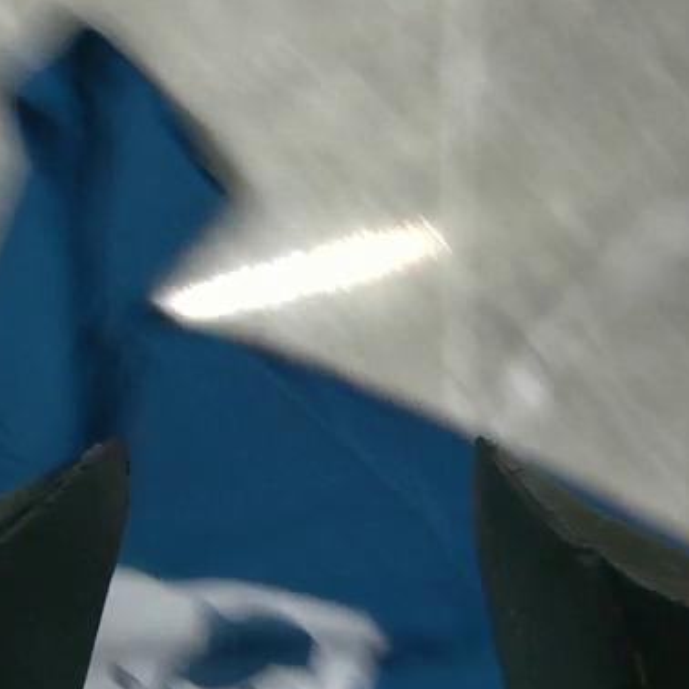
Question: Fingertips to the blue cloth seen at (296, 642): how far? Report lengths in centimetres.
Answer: around 22.6 centimetres

